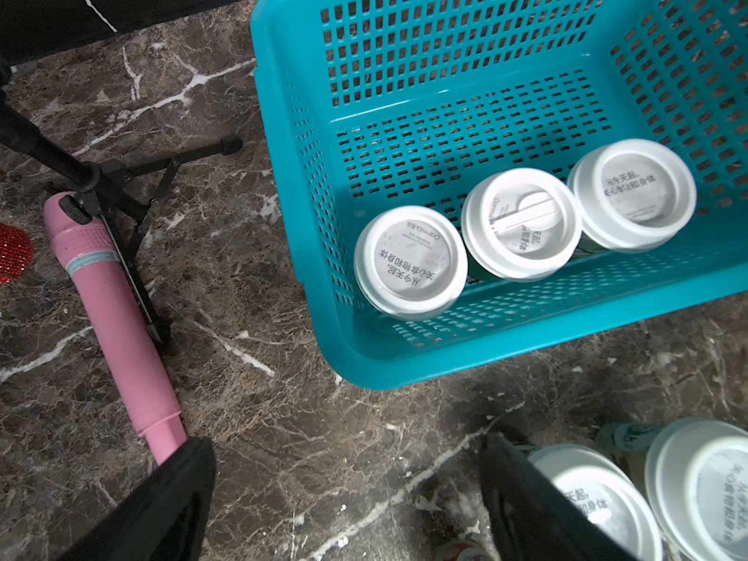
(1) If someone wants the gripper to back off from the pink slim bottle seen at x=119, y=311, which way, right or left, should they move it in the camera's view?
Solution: right
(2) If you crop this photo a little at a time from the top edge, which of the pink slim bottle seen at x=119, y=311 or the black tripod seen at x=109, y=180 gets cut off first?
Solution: the black tripod
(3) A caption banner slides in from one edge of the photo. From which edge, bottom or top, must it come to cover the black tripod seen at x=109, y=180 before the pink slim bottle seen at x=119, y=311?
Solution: top
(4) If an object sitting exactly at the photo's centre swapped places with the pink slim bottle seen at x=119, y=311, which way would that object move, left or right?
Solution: left
